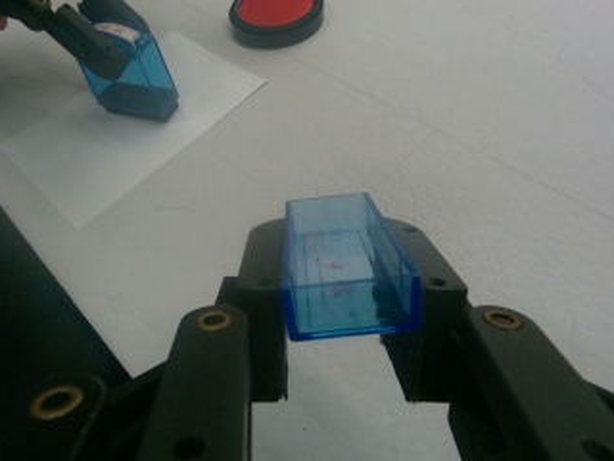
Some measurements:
- Where along the depth axis is point column 104, row 179, counting from the camera? Answer in a sentence.
- It's roughly 24.0 cm from the lens.
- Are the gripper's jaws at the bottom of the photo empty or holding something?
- Holding something
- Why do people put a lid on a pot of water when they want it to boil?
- The lid keeps heat in, so the water boils faster.
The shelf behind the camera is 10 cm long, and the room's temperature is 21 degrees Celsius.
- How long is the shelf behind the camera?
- The shelf behind the camera is 10 cm long.
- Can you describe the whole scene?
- Two black jaws reach in from the bottom of the view and grip a see-through blue plastic piece over a white surface. At the upper left, another dark gripper holds a similar blue piece over a white sheet of paper. A round red item with a black rim sits near the top, and a dark area fills the lower left.
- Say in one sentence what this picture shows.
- A black gripper holds a clear blue plastic piece above a white surface, with another blue plastic piece held by a second dark gripper at the upper left.
- What is the Euclidean distance between the paper at pixel column 119, row 135 and point column 0, row 218? Tell me briefly.
- 8.3 cm or so.
